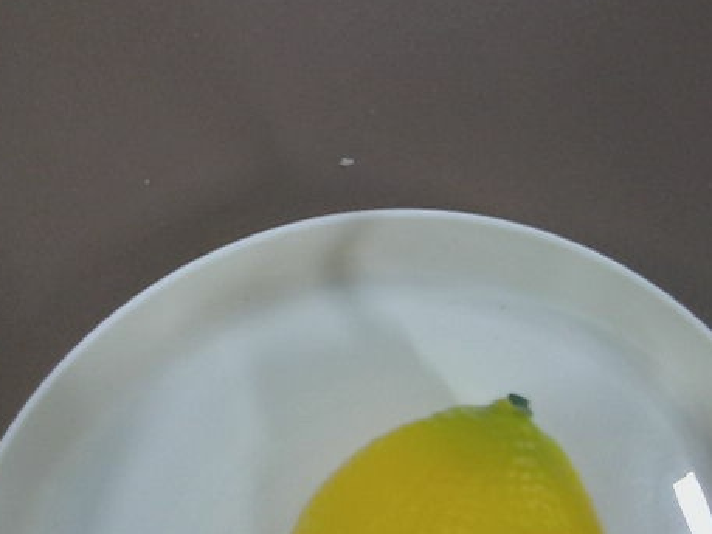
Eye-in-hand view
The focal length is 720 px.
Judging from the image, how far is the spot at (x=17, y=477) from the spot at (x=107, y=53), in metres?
0.097 m
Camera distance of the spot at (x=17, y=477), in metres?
0.152 m
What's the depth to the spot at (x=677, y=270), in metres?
0.174 m
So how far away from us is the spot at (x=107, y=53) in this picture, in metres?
0.173 m
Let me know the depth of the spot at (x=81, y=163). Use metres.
0.172 m
